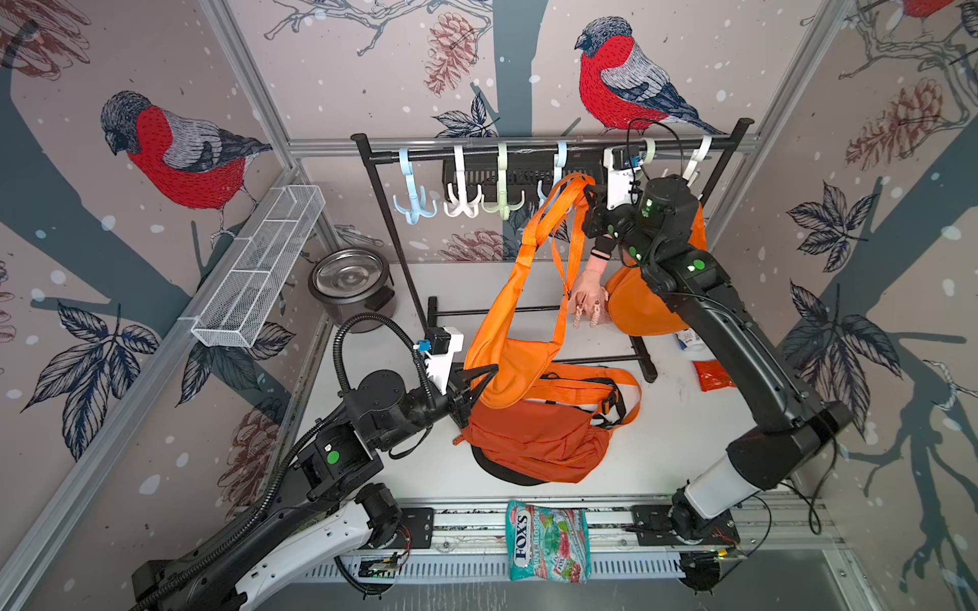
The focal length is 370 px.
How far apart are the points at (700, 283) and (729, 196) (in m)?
0.743
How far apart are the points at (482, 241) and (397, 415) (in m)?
0.845
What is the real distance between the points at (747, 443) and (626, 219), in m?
0.340
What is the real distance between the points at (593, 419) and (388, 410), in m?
0.572
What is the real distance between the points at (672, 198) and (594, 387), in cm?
59.3
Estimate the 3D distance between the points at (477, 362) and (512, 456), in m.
0.340
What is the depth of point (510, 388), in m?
0.662
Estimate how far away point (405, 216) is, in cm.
64.8
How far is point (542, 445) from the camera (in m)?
0.793
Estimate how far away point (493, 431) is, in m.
0.807
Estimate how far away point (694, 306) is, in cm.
47.8
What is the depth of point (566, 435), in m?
0.808
